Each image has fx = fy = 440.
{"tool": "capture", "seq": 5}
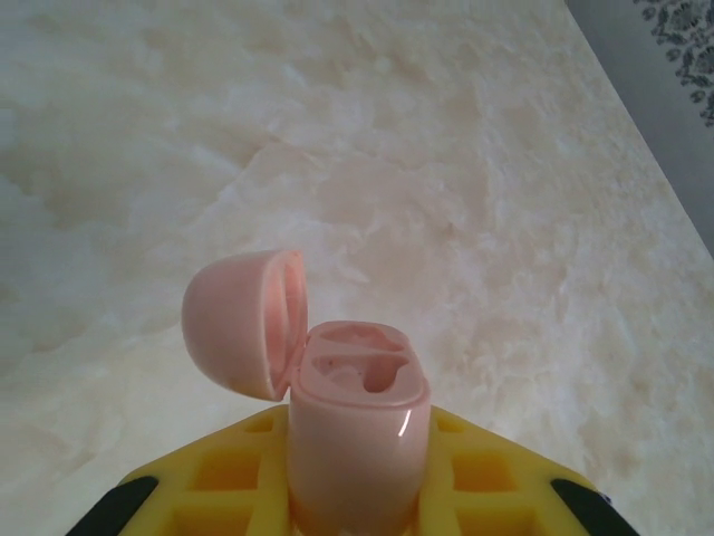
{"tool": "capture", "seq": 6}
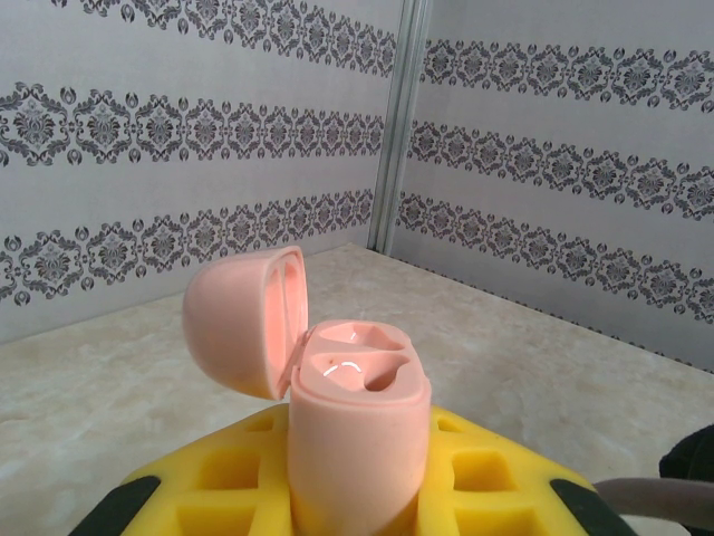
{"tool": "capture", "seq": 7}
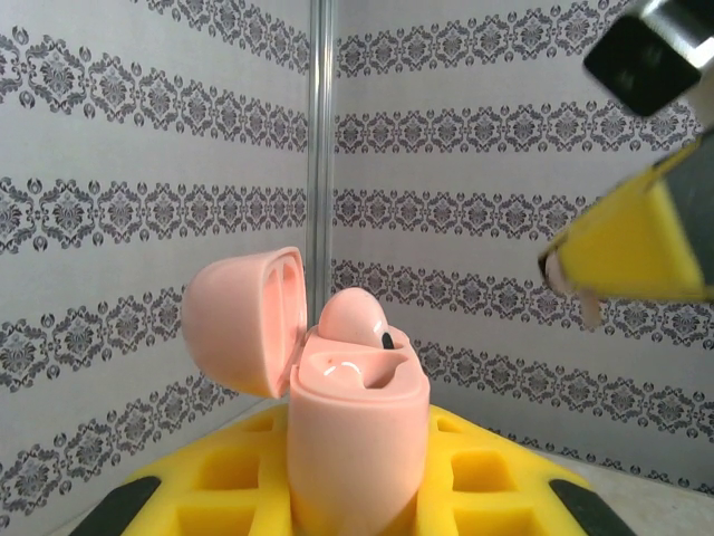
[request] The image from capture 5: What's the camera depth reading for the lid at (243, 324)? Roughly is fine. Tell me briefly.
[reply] About 6 cm from the camera.
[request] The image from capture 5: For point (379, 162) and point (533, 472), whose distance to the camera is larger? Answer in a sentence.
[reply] It would be point (379, 162).
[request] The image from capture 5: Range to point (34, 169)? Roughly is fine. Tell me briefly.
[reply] Estimated at 18 cm.
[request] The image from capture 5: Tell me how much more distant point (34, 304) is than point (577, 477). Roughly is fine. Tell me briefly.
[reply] 10 cm more distance.
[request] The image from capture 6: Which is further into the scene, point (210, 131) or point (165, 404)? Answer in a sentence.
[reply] Point (210, 131) is deeper.
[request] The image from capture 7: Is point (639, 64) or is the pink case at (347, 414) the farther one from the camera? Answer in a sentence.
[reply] That would be point (639, 64).
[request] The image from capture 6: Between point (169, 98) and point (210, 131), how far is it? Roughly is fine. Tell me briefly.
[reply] About 6 cm, straight-line.
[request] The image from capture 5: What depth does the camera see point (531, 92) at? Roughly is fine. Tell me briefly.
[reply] Estimated at 41 cm.
